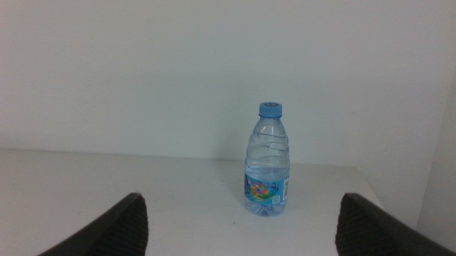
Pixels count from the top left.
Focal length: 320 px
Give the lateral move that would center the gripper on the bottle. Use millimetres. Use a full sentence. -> The sideways correction needed to align the end effector with the bottle is 48 mm right.
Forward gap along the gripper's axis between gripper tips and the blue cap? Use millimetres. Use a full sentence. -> The fingertips would draw level with the blue cap after a forward move of 321 mm.
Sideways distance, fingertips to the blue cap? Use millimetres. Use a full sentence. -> The lateral move that lines the hand up with the blue cap is 49 mm right.
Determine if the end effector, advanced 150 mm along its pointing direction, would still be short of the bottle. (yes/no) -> yes
